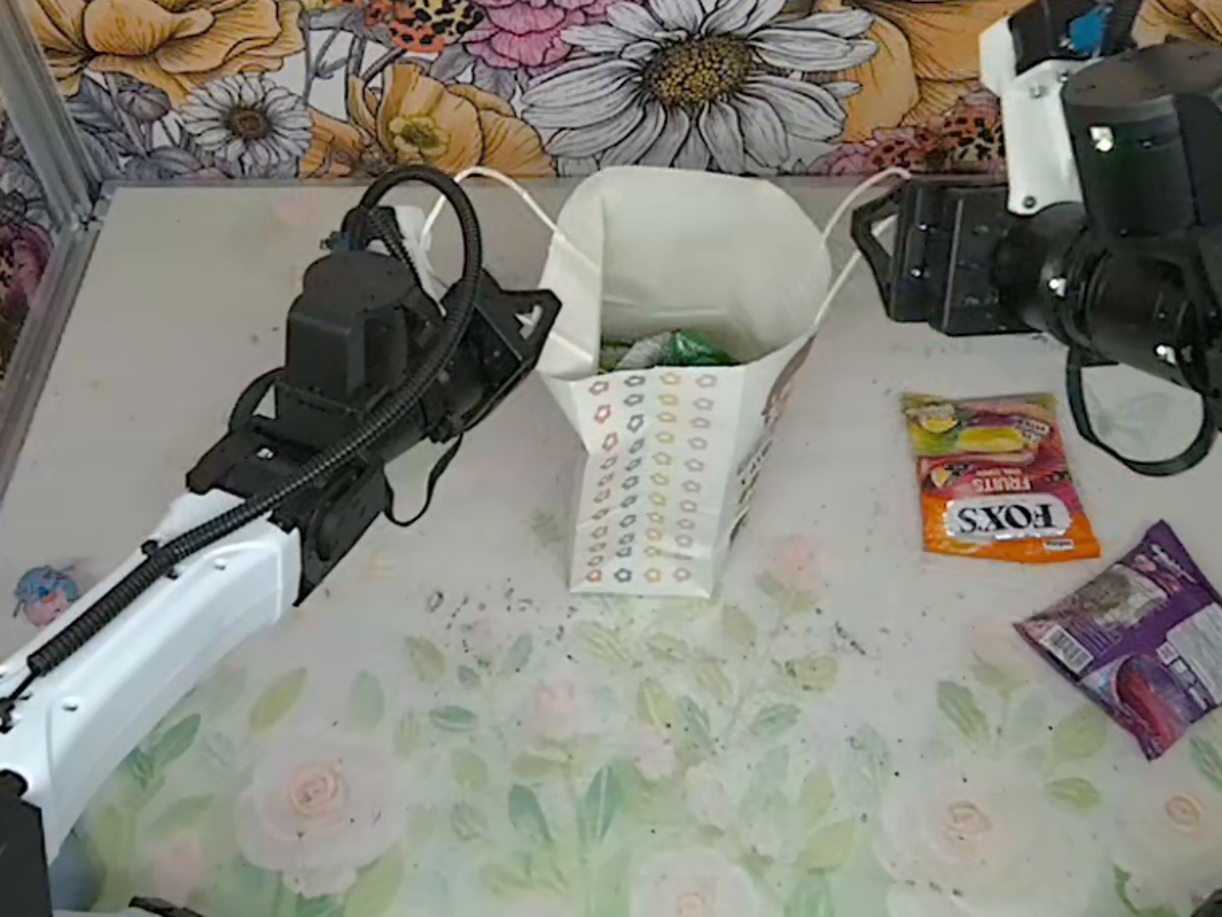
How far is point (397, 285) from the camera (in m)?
0.638
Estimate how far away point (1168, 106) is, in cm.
41.0
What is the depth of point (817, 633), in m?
0.935
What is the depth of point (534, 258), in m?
0.822
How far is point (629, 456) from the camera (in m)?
0.816
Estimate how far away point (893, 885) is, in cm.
82.0
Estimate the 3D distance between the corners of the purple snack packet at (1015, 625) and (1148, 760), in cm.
12.5
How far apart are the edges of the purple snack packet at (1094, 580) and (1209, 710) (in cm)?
11.5
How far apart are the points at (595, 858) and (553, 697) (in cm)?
11.6
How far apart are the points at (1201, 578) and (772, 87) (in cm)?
57.3
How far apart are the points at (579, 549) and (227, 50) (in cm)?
59.4
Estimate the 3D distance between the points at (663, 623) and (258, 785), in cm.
31.5
